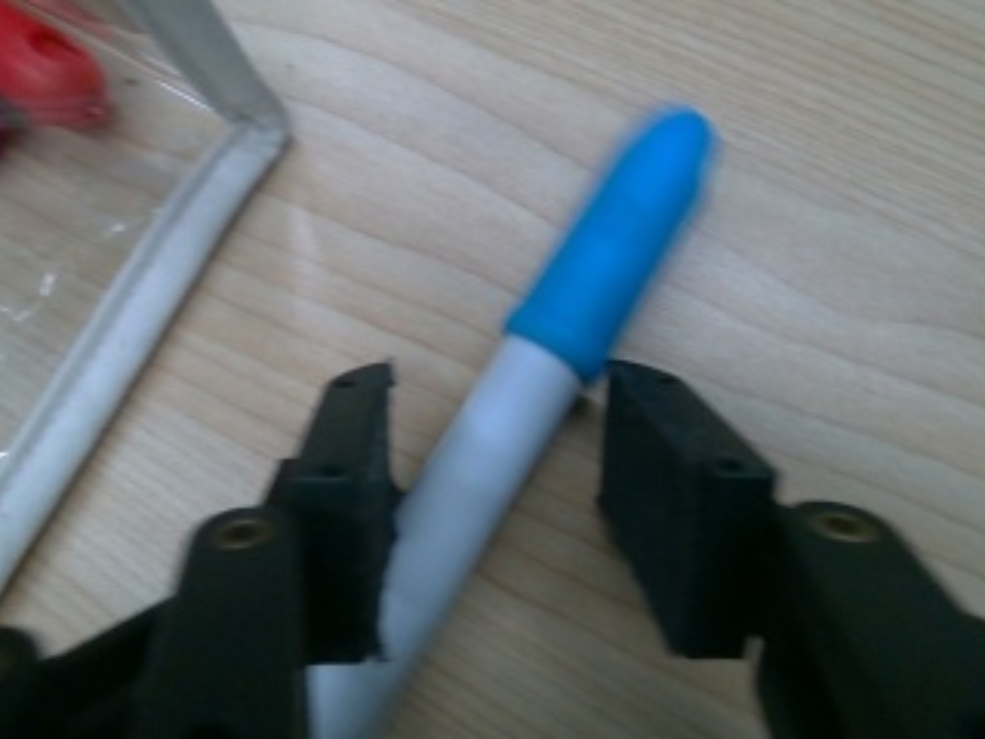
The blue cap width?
1.4 cm
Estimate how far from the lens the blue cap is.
10.7 cm
